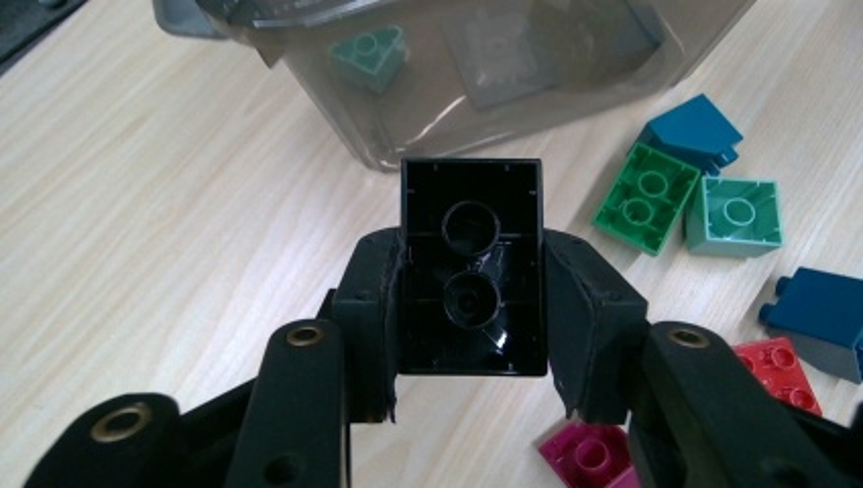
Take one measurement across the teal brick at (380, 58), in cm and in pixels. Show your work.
True size ≈ 2.2 cm
Edges: (342, 74), (403, 50)
Size in pixels = √((403 - 342)² + (74 - 50)²) = 66 px
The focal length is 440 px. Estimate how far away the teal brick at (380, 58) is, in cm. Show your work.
Distance = focal length × true size / size in pixels = 440 × 2.2 / 66 = 14.7 cm
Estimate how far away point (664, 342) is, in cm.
6.8
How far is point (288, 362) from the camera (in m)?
0.065
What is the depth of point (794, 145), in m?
0.227
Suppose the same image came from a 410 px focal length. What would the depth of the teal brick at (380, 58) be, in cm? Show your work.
Distance = focal length × true size / size in pixels = 410 × 2.2 / 66 = 13.7 cm
